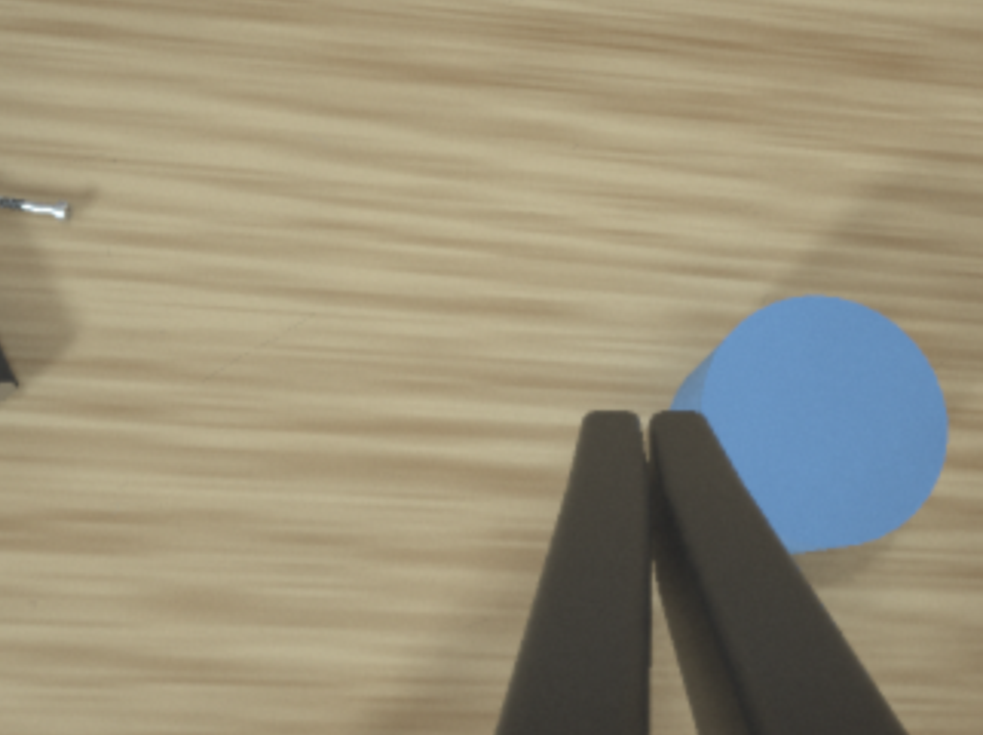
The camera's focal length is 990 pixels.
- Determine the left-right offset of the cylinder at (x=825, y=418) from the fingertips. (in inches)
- 1.9 in to the right
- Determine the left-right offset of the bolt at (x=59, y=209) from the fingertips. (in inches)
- 5.6 in to the left
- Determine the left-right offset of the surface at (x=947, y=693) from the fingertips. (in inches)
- 3.5 in to the right
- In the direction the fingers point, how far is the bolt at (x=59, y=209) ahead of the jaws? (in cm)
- 13.0 cm
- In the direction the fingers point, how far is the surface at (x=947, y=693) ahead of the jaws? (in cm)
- 9.0 cm
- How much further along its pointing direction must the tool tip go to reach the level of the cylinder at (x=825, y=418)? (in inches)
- 3.4 in
